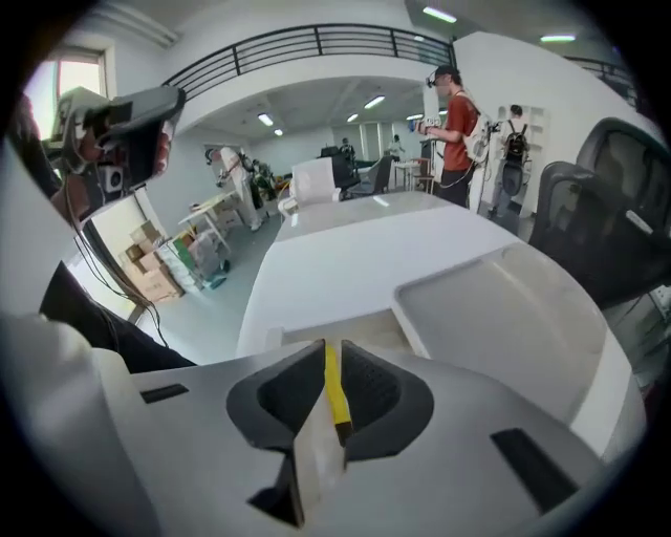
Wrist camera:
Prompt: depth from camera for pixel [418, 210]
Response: About 493 mm

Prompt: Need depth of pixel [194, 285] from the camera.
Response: About 1679 mm

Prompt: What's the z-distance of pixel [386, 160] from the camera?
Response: About 1526 mm

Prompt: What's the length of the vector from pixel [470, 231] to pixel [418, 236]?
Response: About 169 mm

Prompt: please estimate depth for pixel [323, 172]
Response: About 1334 mm

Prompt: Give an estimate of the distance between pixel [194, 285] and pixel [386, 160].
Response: About 2815 mm

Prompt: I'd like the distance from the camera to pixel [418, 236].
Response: About 372 mm

